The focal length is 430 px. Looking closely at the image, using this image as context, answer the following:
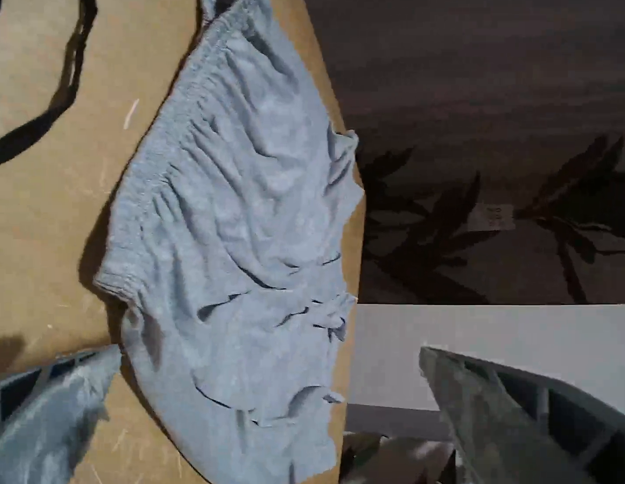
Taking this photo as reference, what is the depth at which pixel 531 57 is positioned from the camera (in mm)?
1036

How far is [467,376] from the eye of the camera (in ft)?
0.30

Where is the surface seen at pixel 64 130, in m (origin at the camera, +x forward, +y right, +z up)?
(0.164, -0.102, 0.046)

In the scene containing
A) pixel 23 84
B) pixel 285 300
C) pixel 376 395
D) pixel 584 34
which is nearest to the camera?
pixel 23 84

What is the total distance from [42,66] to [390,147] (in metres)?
1.30

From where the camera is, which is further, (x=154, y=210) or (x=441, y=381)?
(x=154, y=210)

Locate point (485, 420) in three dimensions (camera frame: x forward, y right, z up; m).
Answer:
(0.084, 0.035, -0.036)

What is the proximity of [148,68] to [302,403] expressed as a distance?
0.31 m

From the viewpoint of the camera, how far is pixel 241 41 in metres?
0.28

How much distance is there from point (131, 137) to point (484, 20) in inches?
40.29

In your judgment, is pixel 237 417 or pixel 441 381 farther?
pixel 237 417

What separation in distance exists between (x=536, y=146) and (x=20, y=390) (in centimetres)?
148.4

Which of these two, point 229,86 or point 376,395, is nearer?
point 229,86

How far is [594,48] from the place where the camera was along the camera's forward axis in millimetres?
982

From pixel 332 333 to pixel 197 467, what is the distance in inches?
11.77

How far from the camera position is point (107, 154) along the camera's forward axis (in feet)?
0.61

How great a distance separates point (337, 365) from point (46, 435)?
511 millimetres

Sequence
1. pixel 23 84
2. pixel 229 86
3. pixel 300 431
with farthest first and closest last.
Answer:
pixel 300 431 > pixel 229 86 > pixel 23 84

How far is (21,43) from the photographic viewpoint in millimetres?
142

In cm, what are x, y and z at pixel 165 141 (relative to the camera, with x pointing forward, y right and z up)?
(21.8, -7.7, 5.3)

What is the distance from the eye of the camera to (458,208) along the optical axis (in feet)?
4.08

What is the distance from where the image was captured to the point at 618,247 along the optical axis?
1123 millimetres

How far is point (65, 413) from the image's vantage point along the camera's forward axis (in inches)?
3.18
